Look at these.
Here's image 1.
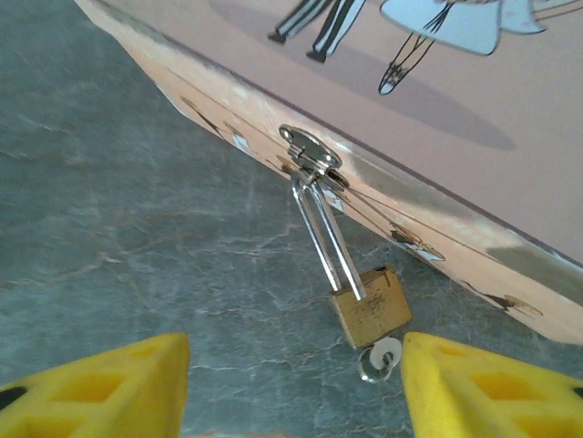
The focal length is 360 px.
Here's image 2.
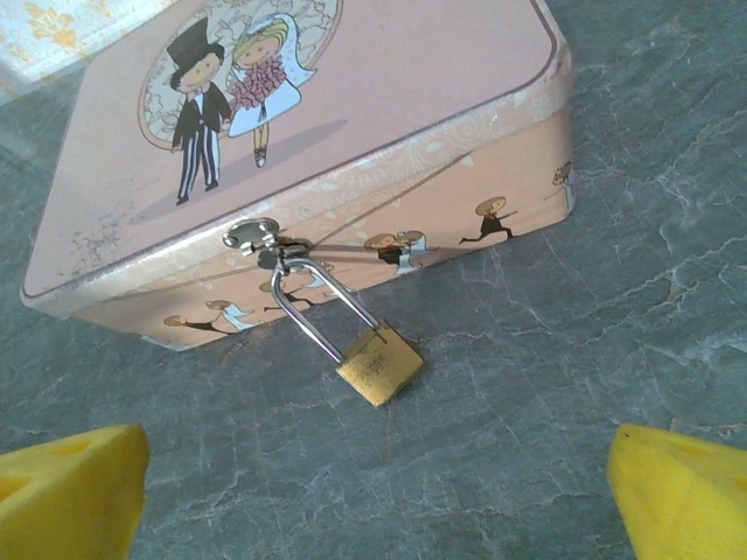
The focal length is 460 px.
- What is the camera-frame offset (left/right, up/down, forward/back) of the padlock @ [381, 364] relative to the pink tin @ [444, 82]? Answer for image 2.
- 20 mm left, then 100 mm down, then 43 mm forward
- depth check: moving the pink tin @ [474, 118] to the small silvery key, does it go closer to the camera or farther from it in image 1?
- farther
